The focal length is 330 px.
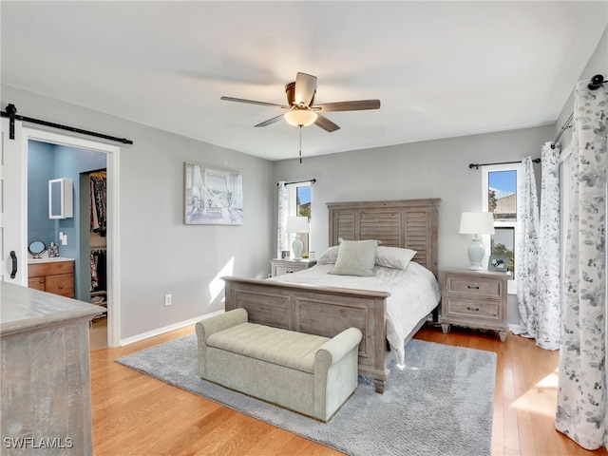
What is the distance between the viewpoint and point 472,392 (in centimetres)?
255

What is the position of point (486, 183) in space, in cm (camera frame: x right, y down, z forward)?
(232, -56, 421)

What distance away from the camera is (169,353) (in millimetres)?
3340

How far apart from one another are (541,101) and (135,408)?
14.3 feet

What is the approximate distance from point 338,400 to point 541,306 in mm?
2596

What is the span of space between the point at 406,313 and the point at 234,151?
348 centimetres

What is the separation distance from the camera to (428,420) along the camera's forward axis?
220 cm

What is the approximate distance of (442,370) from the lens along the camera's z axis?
9.71ft

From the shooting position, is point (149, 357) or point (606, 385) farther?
point (149, 357)

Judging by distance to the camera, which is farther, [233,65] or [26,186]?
[26,186]

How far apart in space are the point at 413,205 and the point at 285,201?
7.06 ft

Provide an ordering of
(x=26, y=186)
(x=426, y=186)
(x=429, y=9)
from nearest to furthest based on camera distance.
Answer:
(x=429, y=9), (x=26, y=186), (x=426, y=186)

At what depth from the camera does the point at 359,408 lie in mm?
2344

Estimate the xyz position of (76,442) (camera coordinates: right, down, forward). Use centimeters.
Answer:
(-60, 56, 87)

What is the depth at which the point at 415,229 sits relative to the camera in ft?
14.8

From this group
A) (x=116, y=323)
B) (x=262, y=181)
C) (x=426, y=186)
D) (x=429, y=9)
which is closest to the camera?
(x=429, y=9)

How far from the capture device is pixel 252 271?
215 inches

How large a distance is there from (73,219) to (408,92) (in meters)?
4.65

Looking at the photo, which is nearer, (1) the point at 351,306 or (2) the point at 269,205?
(1) the point at 351,306

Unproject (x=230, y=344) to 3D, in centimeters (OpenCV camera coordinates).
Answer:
(-56, 88, 253)

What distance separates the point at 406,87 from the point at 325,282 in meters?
1.98

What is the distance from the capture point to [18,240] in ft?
9.30

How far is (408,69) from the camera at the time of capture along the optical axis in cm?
250
